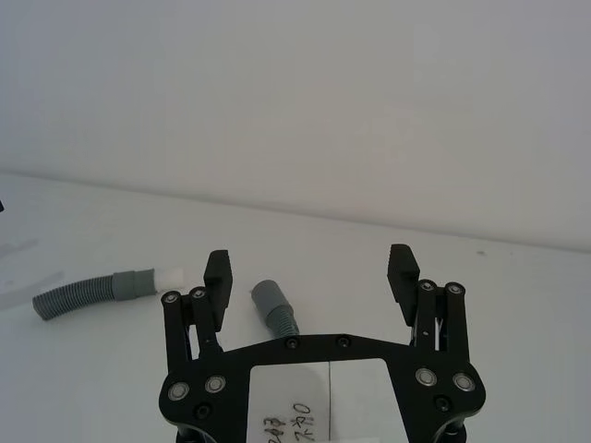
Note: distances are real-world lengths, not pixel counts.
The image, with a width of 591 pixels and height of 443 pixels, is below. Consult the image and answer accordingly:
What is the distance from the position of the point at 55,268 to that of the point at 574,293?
0.532m

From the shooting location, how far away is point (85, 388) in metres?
0.265

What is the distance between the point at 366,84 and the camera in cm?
37.5

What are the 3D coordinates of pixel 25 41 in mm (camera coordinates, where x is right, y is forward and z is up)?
(-318, 421, 210)

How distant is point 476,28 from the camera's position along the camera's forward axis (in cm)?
32.7

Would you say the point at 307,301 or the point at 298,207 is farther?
the point at 298,207

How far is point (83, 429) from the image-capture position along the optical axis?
242 millimetres

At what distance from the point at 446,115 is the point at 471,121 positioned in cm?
2.6

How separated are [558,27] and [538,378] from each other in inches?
11.80

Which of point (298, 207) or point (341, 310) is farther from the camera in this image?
point (298, 207)

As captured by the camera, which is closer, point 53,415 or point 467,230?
point 53,415

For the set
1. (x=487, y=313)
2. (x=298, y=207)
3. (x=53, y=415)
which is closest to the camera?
(x=53, y=415)

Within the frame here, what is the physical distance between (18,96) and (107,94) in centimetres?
12.9

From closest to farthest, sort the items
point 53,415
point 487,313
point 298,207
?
point 53,415 → point 487,313 → point 298,207

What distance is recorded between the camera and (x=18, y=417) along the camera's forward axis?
0.801 feet

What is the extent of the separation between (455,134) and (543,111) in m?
0.082

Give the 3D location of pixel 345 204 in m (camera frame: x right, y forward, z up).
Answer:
(0.061, 0.460, 0.021)

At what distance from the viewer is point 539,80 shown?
1.120 feet

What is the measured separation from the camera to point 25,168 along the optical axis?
20.80 inches

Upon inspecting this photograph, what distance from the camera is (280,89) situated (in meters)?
0.397

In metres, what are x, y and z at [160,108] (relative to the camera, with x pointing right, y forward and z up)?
(-0.166, 0.437, 0.137)

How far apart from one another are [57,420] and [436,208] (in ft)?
1.351

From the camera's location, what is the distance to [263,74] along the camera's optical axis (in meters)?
0.391
